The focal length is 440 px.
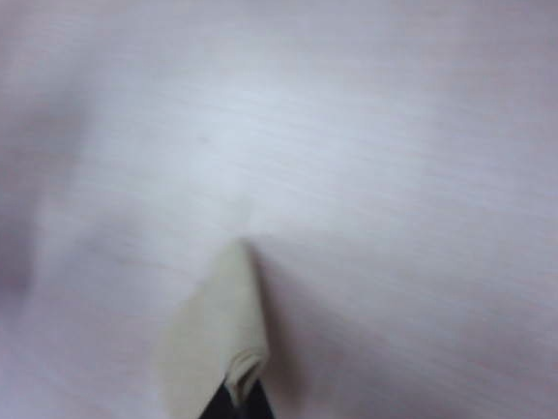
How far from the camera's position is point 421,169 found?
135mm

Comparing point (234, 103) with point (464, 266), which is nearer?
point (464, 266)

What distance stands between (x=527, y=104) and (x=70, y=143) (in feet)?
0.673

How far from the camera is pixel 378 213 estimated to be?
5.42 inches

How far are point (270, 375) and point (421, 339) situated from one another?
50mm

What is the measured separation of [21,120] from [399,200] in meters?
0.227

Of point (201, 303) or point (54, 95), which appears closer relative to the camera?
point (201, 303)

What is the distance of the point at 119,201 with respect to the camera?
0.199 m

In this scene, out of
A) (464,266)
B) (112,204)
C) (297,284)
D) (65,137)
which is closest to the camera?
(464,266)

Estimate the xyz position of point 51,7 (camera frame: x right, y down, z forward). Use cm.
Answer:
(-14.0, -12.4, 27.5)

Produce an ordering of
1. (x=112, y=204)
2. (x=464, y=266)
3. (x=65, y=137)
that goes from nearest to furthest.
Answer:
1. (x=464, y=266)
2. (x=112, y=204)
3. (x=65, y=137)

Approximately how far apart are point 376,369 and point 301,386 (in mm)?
25

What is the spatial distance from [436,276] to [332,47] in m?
0.091

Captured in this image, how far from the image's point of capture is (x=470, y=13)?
0.140 m

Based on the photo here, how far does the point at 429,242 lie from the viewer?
0.419 feet

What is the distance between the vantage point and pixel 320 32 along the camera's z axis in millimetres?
167

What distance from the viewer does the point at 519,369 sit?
0.109m

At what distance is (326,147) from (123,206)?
98 millimetres

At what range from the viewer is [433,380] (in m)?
0.118

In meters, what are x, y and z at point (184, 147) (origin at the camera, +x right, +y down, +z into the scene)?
(-0.040, -0.026, 0.187)

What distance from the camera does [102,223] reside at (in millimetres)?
200

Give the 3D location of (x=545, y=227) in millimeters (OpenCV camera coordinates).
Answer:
(70, 5, 114)

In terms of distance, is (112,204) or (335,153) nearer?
(335,153)
